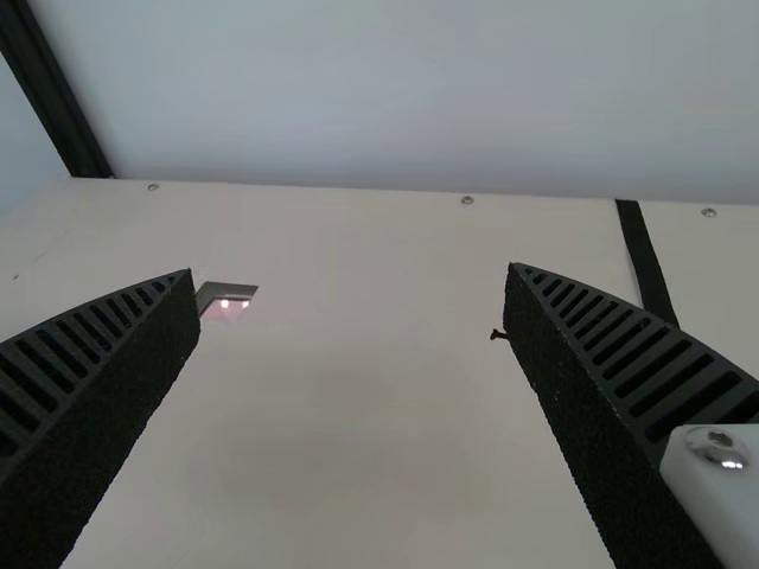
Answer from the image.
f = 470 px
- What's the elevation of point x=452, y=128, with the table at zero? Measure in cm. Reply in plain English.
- Its height is 6.0 cm.
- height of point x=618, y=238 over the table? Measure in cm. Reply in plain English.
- It's 0.0 cm up.
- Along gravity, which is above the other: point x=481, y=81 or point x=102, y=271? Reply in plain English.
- It's point x=481, y=81.
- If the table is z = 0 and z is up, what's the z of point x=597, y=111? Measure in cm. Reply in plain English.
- Its height is 8.1 cm.
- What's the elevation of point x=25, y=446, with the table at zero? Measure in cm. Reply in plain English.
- It's 24.2 cm up.
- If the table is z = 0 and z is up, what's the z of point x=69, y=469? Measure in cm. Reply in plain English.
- Its height is 23.2 cm.
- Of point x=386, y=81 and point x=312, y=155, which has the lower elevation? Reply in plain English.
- It's point x=312, y=155.
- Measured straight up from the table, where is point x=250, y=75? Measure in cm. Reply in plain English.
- Its height is 13.0 cm.
